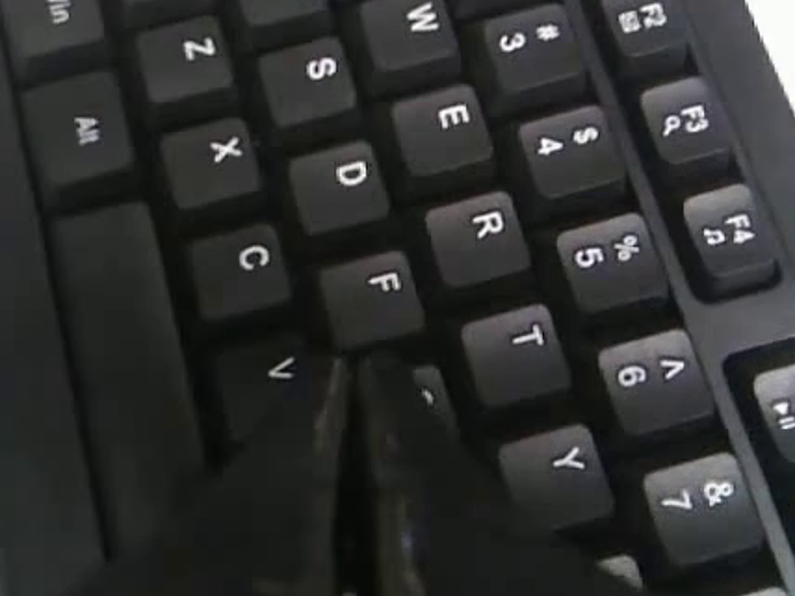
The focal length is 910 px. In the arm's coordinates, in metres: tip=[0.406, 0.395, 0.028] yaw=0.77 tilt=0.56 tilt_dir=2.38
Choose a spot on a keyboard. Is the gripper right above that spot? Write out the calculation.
Keyboard: at (307, 84)
Where the gripper would land: (351, 461)
Gap right in the image ~ -0.008 m
Gap up in the image ~ 0.061 m
Image right, in the arm's axes = (cos(yaw), sin(yaw)) = (cos(0.77), sin(0.77)) = (0.718, 0.696)
Image up, in the arm's axes = (-sin(yaw), cos(yaw)) = (-0.696, 0.718)
Move = gap right * image right + gap up * image up = -0.008 * (0.718, 0.696) + 0.061 * (-0.696, 0.718) = (-0.048, 0.038) m
Target = tip + move = (0.406, 0.395) + (-0.048, 0.038) = (0.358, 0.433) m
Distance to move = sqrt((-0.048)**2 + 0.038**2) = 0.061 m
Lined up (within 0.02 m)? 0.061 >= 0.02, so no
